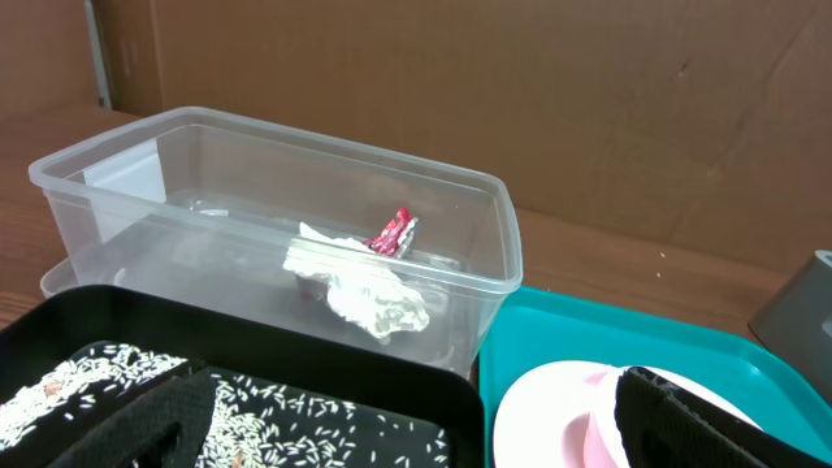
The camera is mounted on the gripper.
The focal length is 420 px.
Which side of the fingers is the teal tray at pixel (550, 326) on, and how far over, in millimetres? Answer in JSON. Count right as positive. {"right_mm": 124}
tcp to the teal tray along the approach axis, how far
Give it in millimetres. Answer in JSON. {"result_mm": 245}
